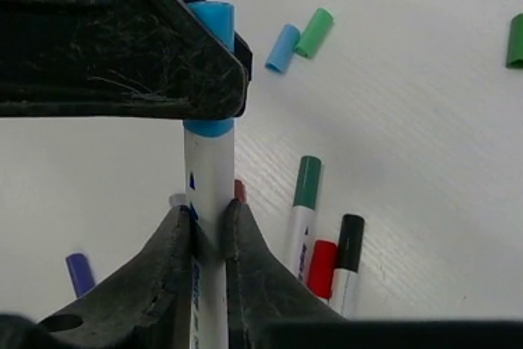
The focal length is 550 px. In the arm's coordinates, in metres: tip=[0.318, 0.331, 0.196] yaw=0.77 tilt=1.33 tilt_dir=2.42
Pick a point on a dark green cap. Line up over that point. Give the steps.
Dark green cap: pixel (310, 166)
Spot straight below the gripper: (211, 217)
Offset right in the image ≈ 0.004 m
Offset up in the image ≈ 0.079 m
Image right, in the arm's axes = (cos(yaw), sin(yaw)) = (cos(0.77), sin(0.77)) = (0.718, 0.696)
Image up, in the arm's axes = (-sin(yaw), cos(yaw)) = (-0.696, 0.718)
Move = offset right × image right + offset up × image up = 0.004 × (0.718, 0.696) + 0.079 × (-0.696, 0.718) = (-0.052, 0.060) m
Target = tip + move = (0.318, 0.331) + (-0.052, 0.060) = (0.266, 0.391) m
Distance to move = √((-0.052)² + 0.060²) = 0.079 m
Lined up before the move (within 0.02 m)? 0.079 ≥ 0.02, so no
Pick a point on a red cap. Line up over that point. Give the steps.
Red cap: pixel (327, 250)
Spot straight below the gripper: (211, 217)
Offset right in the image ≈ 0.009 m
Offset up in the image ≈ 0.031 m (measured parallel to the ground, though from here the point appears below the landing spot)
Image right, in the arm's axes = (cos(yaw), sin(yaw)) = (cos(0.77), sin(0.77)) = (0.718, 0.696)
Image up, in the arm's axes = (-sin(yaw), cos(yaw)) = (-0.696, 0.718)
Move = offset right × image right + offset up × image up = 0.009 × (0.718, 0.696) + 0.031 × (-0.696, 0.718) = (-0.015, 0.029) m
Target = tip + move = (0.318, 0.331) + (-0.015, 0.029) = (0.303, 0.360) m
Distance to move = √((-0.015)² + 0.029²) = 0.033 m
Lined up before the move (within 0.02 m)? 0.033 ≥ 0.02, so no
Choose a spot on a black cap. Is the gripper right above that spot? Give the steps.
Black cap: pixel (354, 225)
Spot straight below the gripper: (211, 217)
Offset right in the image ≈ 0.025 m
Offset up in the image ≈ 0.043 m
Image right, in the arm's axes = (cos(yaw), sin(yaw)) = (cos(0.77), sin(0.77)) = (0.718, 0.696)
Image up, in the arm's axes = (-sin(yaw), cos(yaw)) = (-0.696, 0.718)
Move = offset right × image right + offset up × image up = 0.025 × (0.718, 0.696) + 0.043 × (-0.696, 0.718) = (-0.012, 0.048) m
Target = tip + move = (0.318, 0.331) + (-0.012, 0.048) = (0.306, 0.379) m
Distance to move = √((-0.012)² + 0.048²) = 0.049 m
Lined up (within 0.02 m)? 0.049 ≥ 0.02, so no
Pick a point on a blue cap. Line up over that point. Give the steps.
Blue cap: pixel (282, 50)
Spot straight below the gripper: (211, 217)
Offset right in the image ≈ -0.008 m (measured parallel to the ground, though from here the point appears right of the landing spot)
Offset up in the image ≈ 0.157 m
Image right, in the arm's axes = (cos(yaw), sin(yaw)) = (cos(0.77), sin(0.77)) = (0.718, 0.696)
Image up, in the arm's axes = (-sin(yaw), cos(yaw)) = (-0.696, 0.718)
Move = offset right × image right + offset up × image up = -0.008 × (0.718, 0.696) + 0.157 × (-0.696, 0.718) = (-0.115, 0.107) m
Target = tip + move = (0.318, 0.331) + (-0.115, 0.107) = (0.203, 0.438) m
Distance to move = √((-0.115)² + 0.107²) = 0.157 m
Lined up before the move (within 0.02 m)? 0.157 ≥ 0.02, so no
